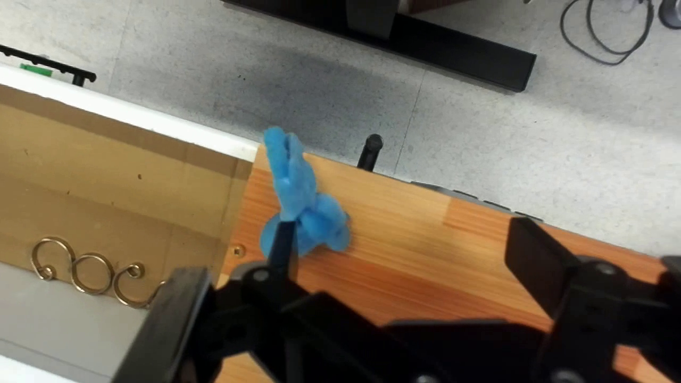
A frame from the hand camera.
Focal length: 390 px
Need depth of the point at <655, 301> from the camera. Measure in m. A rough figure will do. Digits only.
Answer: 0.11
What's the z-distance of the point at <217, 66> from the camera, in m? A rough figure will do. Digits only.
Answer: 0.81
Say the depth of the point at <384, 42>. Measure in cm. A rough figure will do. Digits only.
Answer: 75
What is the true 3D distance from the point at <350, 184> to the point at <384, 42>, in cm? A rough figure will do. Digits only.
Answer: 61
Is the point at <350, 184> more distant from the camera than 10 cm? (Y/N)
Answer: Y
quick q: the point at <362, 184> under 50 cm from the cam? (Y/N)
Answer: Y
